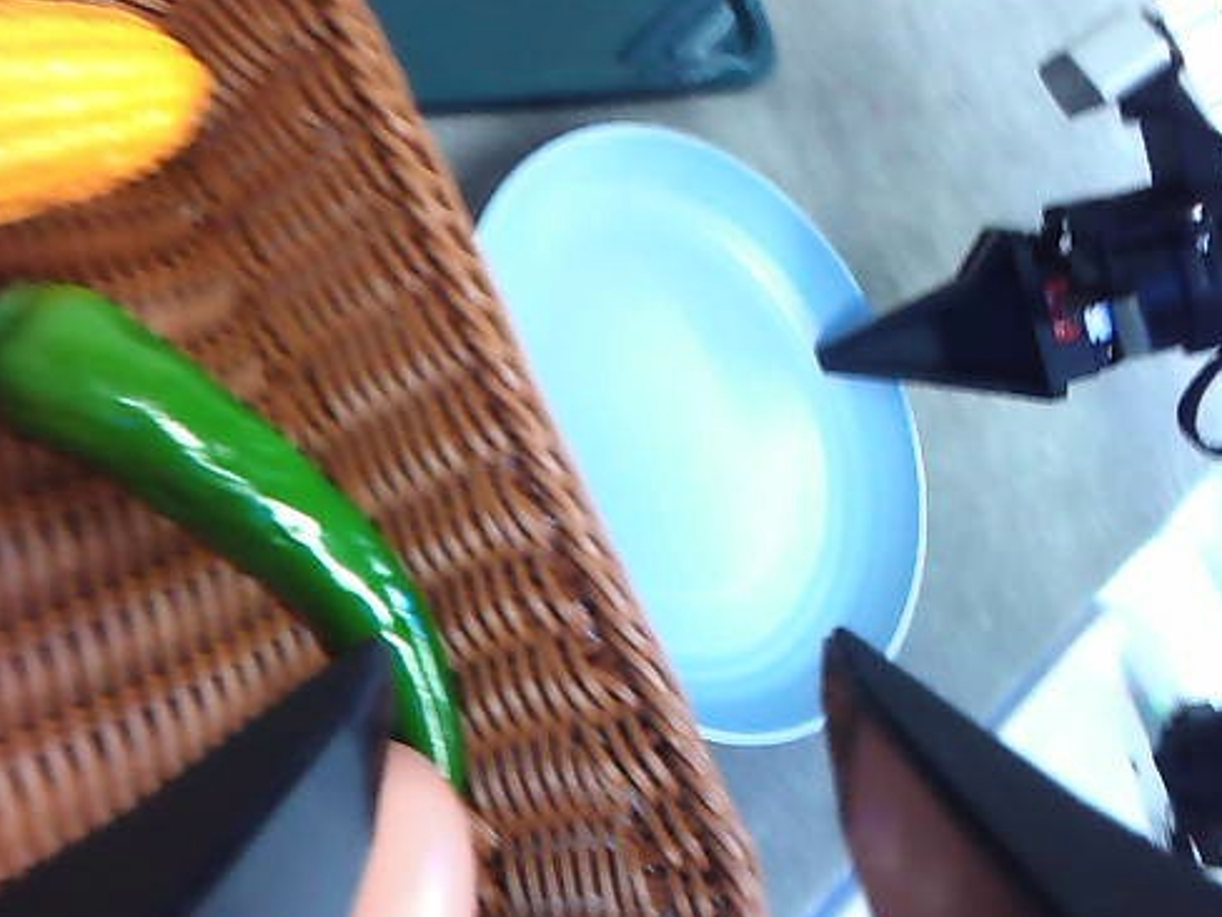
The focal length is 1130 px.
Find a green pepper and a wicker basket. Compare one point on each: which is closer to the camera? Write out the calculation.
Green pepper: pixel (58, 359), depth ≈ 22.1 cm
Wicker basket: pixel (299, 251), depth ≈ 27.8 cm
Depths: 22.1 < 27.8
Closer to the camera: green pepper
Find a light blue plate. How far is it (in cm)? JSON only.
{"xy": [672, 291], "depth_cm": 40.7}
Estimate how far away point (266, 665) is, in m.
0.261
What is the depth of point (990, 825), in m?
0.085
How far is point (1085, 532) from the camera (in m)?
0.547
